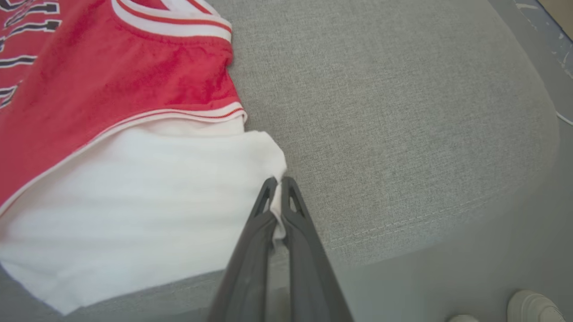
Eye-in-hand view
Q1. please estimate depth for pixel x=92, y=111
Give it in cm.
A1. Around 14.6cm.

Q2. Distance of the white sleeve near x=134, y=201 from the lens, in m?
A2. Around 0.134m.

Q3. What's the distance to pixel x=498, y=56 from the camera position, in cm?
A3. Around 18.7cm.

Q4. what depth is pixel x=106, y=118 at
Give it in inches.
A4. Around 5.7in.

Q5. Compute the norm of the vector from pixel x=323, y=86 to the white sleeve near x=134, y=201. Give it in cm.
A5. Around 15.4cm.

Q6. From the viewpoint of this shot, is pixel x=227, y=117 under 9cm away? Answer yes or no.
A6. No.

